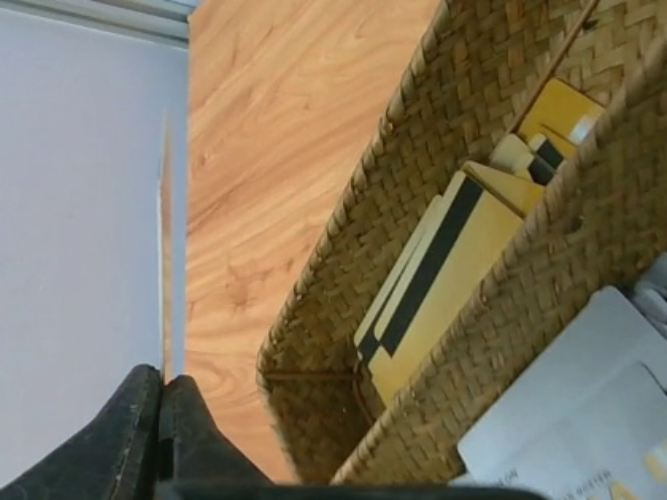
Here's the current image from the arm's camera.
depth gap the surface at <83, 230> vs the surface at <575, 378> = 13.9 in
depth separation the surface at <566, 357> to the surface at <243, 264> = 9.7 in
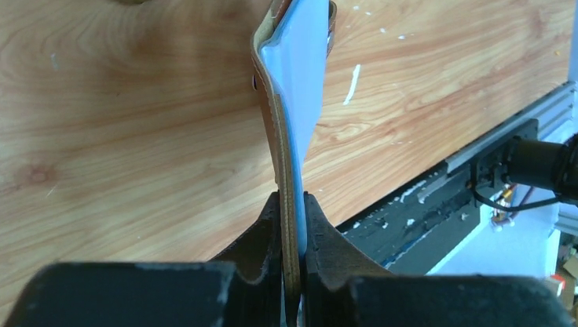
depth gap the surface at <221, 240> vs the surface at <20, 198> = 2.6 in
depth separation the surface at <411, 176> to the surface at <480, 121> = 2.8 in
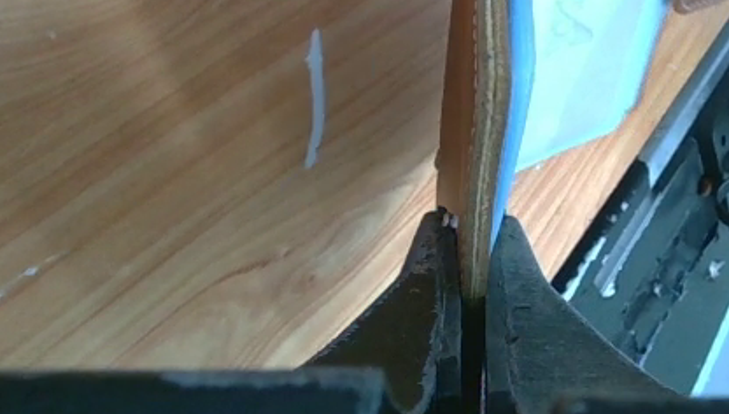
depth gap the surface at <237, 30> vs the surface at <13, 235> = 1.0 in
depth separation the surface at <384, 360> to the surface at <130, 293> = 3.1 in
